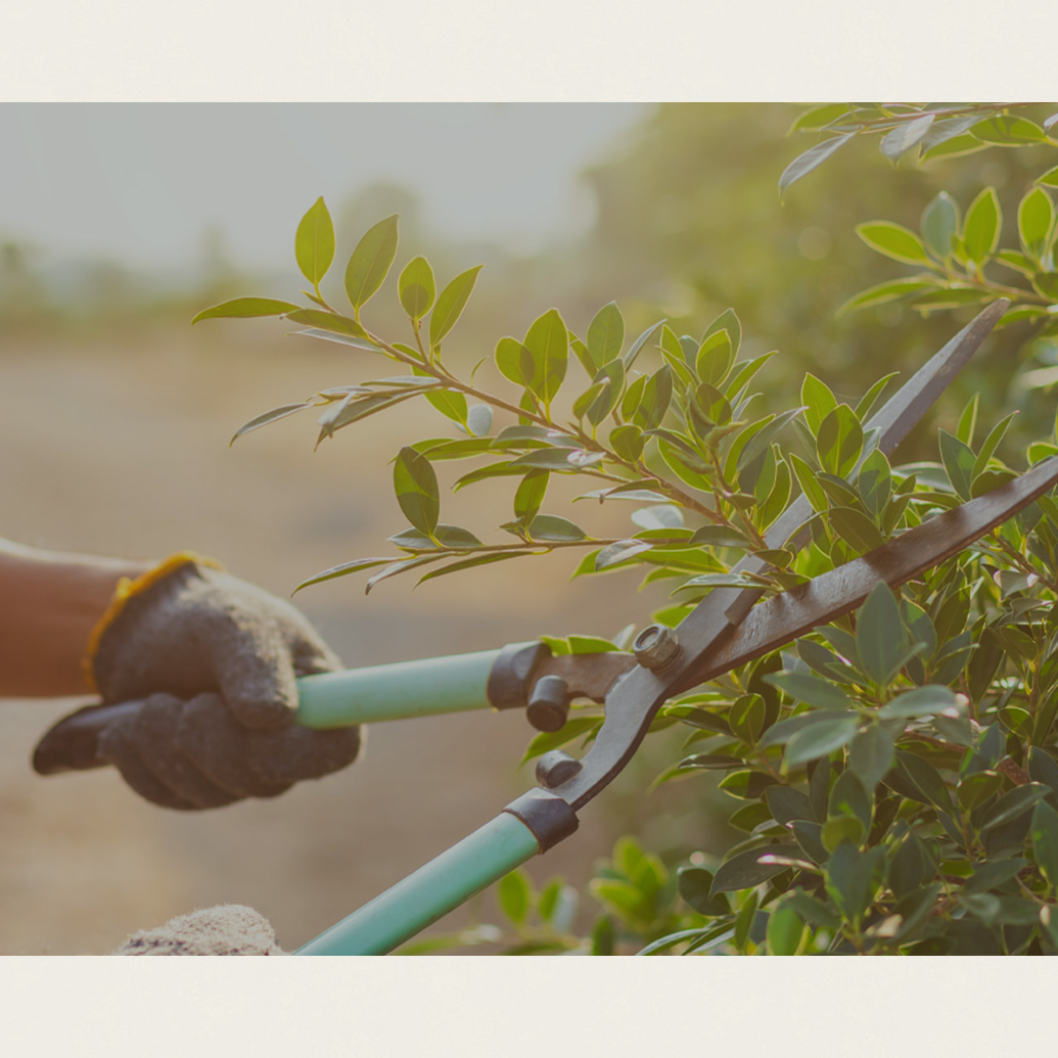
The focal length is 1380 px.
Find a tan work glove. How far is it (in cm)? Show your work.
Location: (211, 689)
Edges: (125, 585), (290, 785)
Size in pixels = sqrt((290 - 125)**2 + (785 - 585)**2) = 259 px
Actual size ~ 14.2 cm
Depth = focal length * actual size / size in pixels = 1380 * 14.2 / 259 = 75.7 cm
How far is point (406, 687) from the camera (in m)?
0.65
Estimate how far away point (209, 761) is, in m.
0.73
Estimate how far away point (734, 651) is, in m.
0.54
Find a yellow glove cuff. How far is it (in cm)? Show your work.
Location: (127, 595)
Edges: (80, 660), (190, 552)
Size in pixels = sqrt((190 - 80)**2 + (660 - 552)**2) = 154 px
Actual size ~ 8.9 cm
Depth = focal length * actual size / size in pixels = 1380 * 8.9 / 154 = 79.8 cm
